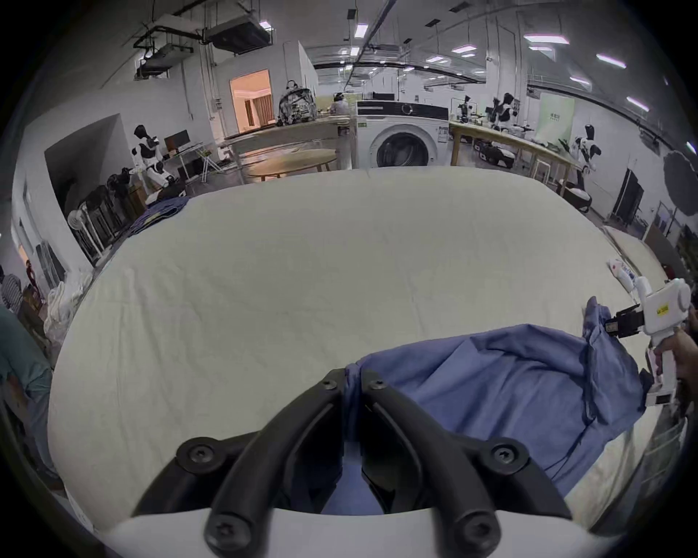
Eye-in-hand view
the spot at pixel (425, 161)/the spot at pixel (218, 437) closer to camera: The spot at pixel (218, 437).
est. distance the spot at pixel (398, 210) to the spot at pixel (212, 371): 0.468 m.
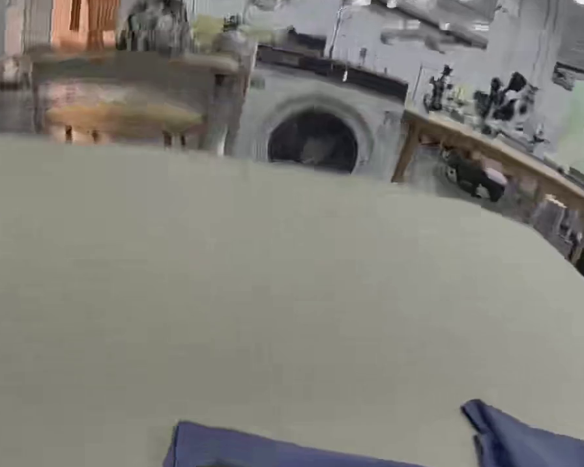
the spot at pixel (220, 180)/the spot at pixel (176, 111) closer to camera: The spot at pixel (220, 180).
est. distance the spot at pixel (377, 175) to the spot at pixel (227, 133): 0.601 m.
